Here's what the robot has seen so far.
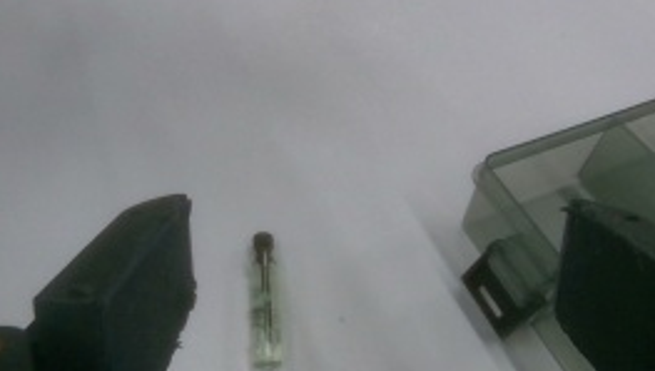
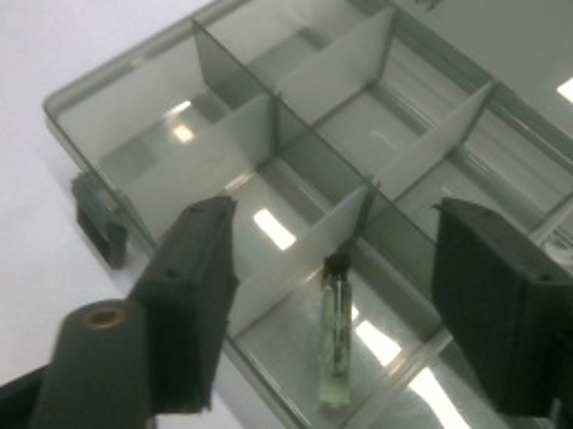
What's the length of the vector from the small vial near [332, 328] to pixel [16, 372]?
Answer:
11.0 cm
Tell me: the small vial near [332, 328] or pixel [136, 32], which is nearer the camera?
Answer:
the small vial near [332, 328]
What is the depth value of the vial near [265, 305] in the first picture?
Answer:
19.8 cm
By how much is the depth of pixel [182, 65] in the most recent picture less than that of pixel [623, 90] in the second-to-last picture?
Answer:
9.1 cm
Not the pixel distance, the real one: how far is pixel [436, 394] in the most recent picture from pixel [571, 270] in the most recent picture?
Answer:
7.3 cm
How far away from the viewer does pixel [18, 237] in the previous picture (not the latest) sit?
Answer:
21.0 cm
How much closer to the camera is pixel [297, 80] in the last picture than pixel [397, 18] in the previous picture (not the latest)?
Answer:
13.9 cm
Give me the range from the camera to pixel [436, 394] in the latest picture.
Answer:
16.4 cm
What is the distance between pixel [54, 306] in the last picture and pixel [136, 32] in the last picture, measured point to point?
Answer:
13.5 cm
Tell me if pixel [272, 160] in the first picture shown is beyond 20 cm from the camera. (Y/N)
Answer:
Y
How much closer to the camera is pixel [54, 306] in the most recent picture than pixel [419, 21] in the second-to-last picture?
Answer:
13.6 cm
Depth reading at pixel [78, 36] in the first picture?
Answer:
28.6 cm
